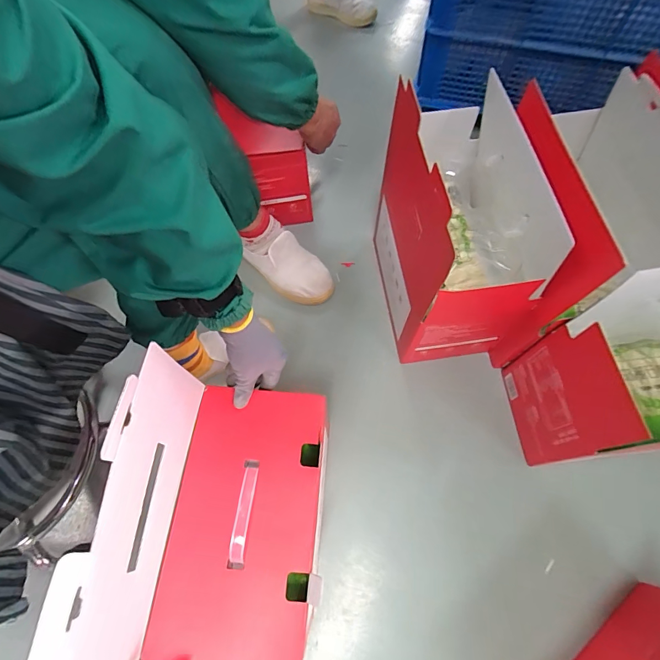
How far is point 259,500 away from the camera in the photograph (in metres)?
0.477

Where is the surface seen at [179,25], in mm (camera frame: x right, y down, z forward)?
(-165, -333, 423)

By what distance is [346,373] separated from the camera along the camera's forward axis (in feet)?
2.466

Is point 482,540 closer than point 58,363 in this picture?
No

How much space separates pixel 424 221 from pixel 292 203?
14.99 inches

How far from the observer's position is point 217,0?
0.402 meters

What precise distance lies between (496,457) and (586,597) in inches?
9.06

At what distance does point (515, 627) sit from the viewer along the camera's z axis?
594 millimetres

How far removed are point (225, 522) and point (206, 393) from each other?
16.1cm

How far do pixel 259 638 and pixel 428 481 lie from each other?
36.3 cm

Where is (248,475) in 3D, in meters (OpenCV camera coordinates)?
(-0.103, 0.183, 0.485)

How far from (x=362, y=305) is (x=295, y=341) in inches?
6.09

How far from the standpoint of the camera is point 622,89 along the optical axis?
53.0 cm

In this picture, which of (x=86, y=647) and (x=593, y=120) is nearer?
(x=86, y=647)

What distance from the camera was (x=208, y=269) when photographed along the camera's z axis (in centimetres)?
35.8

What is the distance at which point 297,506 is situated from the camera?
47.6cm

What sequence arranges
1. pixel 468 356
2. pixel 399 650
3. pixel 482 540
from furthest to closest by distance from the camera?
pixel 468 356 > pixel 482 540 > pixel 399 650

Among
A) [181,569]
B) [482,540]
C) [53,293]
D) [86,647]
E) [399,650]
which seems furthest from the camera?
[482,540]

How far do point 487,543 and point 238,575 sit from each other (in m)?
0.423

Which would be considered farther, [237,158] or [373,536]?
[373,536]

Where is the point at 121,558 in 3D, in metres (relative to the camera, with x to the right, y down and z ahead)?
(-0.192, 0.211, 0.356)

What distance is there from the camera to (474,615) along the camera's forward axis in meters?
0.605

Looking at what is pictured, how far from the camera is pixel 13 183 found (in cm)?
27.0
